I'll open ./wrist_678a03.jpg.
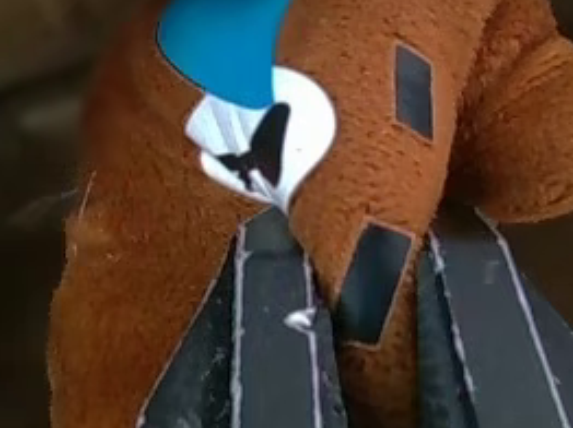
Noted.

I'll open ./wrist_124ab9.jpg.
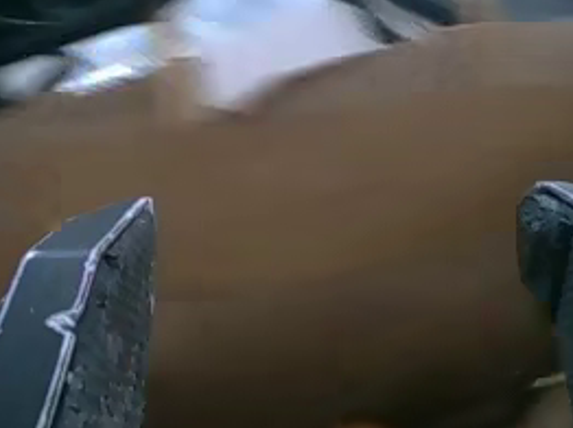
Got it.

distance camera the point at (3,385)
6.7 centimetres
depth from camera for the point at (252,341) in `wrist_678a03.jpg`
6.7 centimetres
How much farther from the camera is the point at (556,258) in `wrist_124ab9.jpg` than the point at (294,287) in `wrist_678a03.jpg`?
2.6 centimetres
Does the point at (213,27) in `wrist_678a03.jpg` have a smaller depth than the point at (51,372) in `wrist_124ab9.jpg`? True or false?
false
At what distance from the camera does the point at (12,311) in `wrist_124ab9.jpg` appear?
7.4 centimetres
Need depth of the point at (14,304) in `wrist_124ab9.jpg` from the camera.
7.5 centimetres
